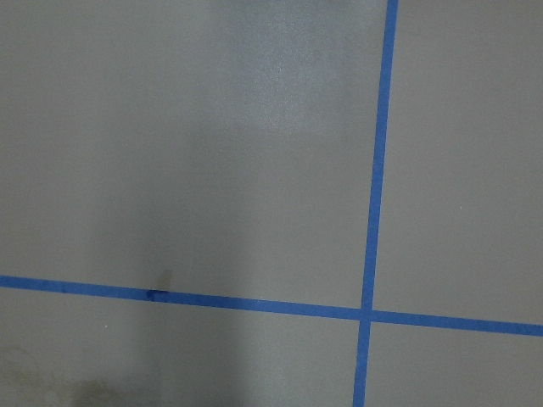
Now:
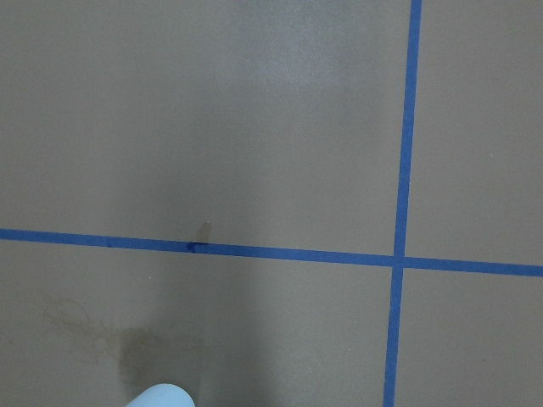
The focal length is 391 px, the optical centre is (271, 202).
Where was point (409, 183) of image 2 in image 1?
[378, 234]
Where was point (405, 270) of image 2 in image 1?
[372, 324]
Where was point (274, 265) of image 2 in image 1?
[237, 316]
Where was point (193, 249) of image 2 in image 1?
[153, 297]
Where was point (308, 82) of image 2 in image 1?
[277, 127]
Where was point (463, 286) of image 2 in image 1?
[432, 341]
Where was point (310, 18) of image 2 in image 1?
[281, 62]
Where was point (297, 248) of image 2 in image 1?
[261, 298]
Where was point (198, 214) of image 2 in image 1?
[159, 261]
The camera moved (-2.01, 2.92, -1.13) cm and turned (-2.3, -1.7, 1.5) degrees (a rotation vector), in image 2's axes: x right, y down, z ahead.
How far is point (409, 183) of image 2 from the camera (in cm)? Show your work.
Match in image 1: (378, 234)
Lens distortion: small
With the camera's turn undone = (378, 234) rotated by (2.3, 1.7, -1.5) degrees = (391, 215)
Disparity in y = 215 - 183 = 32 px
Pixels from centre = 215 - 202 = 13 px
Depth = (focal length × move down - pixels from centre × move ahead) / disparity = (391 × 2.92 - 13 × (-1.13)) / 32 = (1141.72 - (-14.69)) / 32 = 1156.41 / 32 = 36.1 cm
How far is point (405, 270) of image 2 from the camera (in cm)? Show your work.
Match in image 1: (372, 324)
Lens distortion: small
With the camera's turn undone = (372, 324) rotated by (2.3, 1.7, -1.5) degrees = (386, 305)
Disparity in y = 305 - 270 = 35 px
Pixels from centre = 305 - 202 = 103 px
Depth = (focal length × move down - pixels from centre × move ahead) / disparity = (391 × 2.92 - 103 × (-1.13)) / 35 = (1141.72 - (-116.39)) / 35 = 1258.11 / 35 = 35.9 cm
